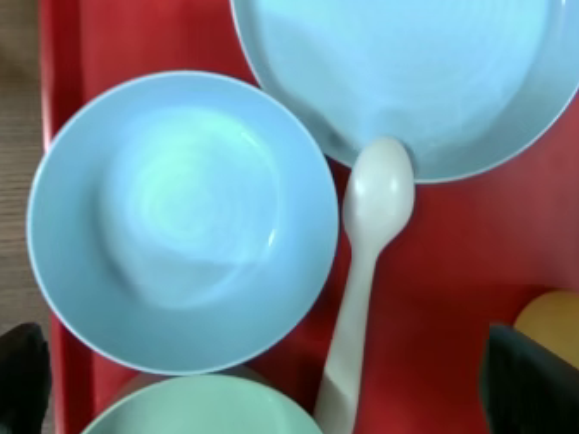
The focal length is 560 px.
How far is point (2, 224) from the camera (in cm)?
25.2
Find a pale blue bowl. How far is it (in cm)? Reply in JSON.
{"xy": [183, 207], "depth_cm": 26.0}
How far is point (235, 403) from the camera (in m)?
0.257
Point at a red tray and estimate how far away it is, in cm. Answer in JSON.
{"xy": [519, 231], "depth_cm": 29.5}
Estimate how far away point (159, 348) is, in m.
0.226
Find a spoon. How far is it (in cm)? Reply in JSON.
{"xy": [378, 207], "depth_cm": 25.0}
